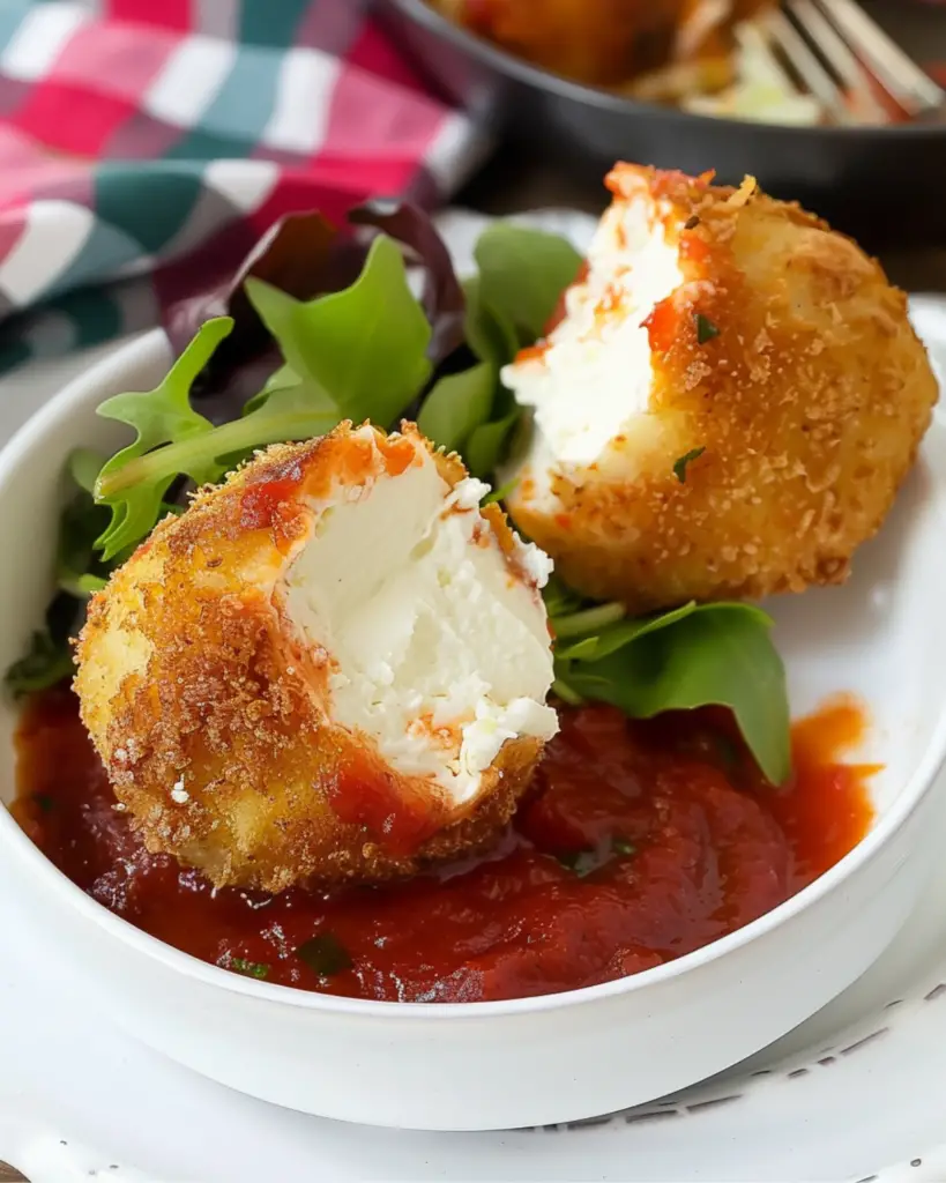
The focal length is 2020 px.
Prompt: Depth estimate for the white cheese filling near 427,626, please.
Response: Close to 0.215 metres.

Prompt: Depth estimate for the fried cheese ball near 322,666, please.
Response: Close to 0.210 metres.

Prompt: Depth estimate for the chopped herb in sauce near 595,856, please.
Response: Close to 0.228 metres.

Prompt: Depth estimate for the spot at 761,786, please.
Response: Close to 0.241 metres.

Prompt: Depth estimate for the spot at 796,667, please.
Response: Close to 0.256 metres.

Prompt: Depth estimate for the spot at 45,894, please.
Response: Close to 0.207 metres.

